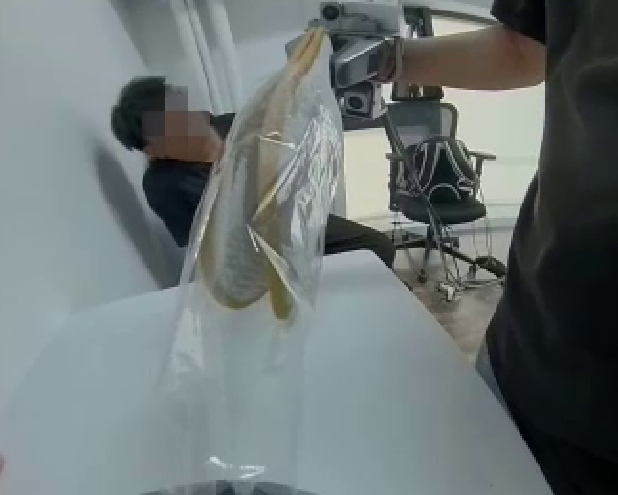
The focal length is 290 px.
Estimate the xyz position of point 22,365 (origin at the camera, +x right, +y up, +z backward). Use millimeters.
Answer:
(-448, -159, -285)

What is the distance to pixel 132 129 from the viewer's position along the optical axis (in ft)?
2.572

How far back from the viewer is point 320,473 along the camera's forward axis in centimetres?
18.5

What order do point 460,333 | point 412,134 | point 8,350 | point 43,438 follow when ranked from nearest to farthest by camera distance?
point 43,438 < point 8,350 < point 460,333 < point 412,134

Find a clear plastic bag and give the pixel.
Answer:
(253, 331)

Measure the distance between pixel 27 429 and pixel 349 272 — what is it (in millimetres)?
524

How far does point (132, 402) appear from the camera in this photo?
25.2 centimetres

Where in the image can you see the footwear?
[253, 228]

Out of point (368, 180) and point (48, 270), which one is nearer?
point (48, 270)

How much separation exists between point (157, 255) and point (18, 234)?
72.0 centimetres

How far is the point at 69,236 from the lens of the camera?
533mm

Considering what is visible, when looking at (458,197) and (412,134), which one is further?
(412,134)

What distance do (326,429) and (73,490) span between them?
25.7 centimetres

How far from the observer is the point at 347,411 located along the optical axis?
0.240 meters

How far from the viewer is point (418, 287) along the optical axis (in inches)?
68.98

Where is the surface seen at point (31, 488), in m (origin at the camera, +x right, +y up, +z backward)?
(-0.275, -0.231, -0.133)

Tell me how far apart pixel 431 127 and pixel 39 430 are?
2.414m

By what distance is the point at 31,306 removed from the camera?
1.155 ft

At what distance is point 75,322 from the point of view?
0.425 metres
